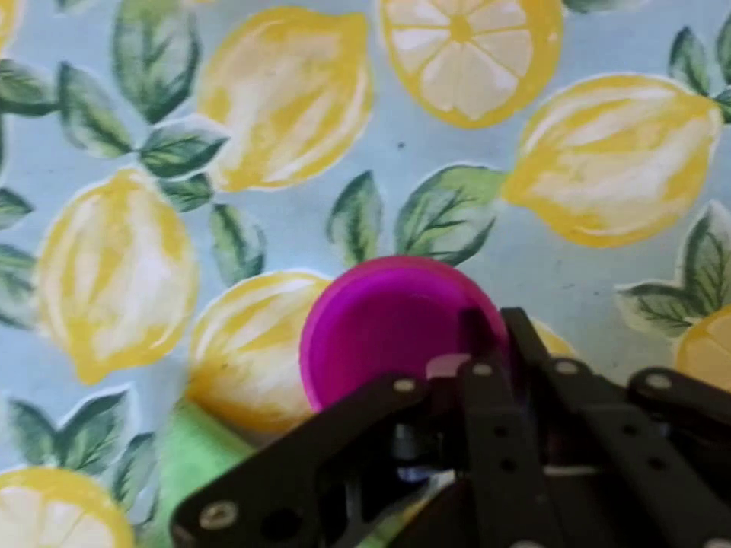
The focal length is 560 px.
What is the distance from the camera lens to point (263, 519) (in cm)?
8.5

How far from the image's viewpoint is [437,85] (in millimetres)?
228

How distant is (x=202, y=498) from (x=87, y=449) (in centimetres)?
19.1

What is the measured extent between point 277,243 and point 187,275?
0.041 metres

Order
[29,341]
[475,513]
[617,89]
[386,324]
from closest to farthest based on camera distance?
[475,513] → [386,324] → [617,89] → [29,341]

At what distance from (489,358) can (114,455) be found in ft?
0.626

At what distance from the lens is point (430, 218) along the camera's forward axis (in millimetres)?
233

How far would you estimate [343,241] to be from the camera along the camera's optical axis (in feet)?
0.772

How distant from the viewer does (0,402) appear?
25.1 cm

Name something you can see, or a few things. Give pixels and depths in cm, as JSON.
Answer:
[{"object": "pink lid", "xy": [377, 327], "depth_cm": 17.5}]

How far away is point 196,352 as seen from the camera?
243mm

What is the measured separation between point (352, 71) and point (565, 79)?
0.087 m

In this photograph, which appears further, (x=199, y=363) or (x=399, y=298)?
(x=199, y=363)

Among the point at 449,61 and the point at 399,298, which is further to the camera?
the point at 449,61

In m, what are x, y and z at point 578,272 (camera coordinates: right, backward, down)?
(0.090, -0.232, 0.000)

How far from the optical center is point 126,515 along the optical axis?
0.824 feet

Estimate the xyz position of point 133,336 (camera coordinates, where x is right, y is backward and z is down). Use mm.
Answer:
(-99, -244, 27)

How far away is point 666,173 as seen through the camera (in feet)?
0.743
